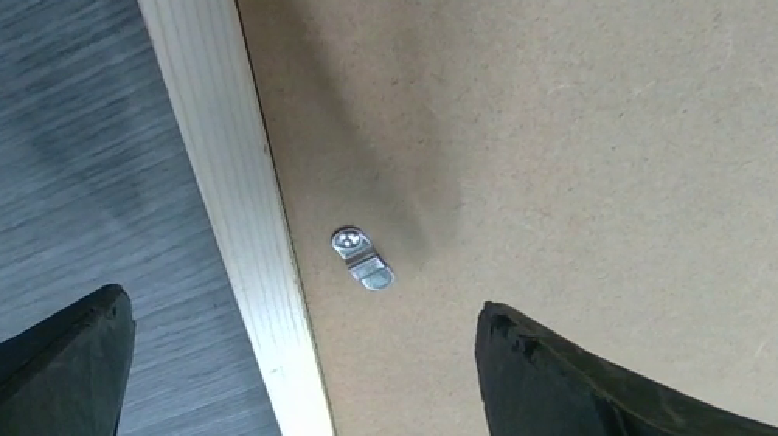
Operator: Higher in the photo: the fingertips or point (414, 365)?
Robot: The fingertips
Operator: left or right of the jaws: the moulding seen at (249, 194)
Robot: Left
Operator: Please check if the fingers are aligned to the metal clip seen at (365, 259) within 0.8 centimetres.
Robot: No
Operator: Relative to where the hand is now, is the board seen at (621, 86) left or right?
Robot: Right
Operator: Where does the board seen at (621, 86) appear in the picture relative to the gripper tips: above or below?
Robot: Above
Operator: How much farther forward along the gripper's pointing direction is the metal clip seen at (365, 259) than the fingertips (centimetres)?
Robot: 2.4 centimetres
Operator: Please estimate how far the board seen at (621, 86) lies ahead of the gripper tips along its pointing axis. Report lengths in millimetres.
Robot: 38 millimetres
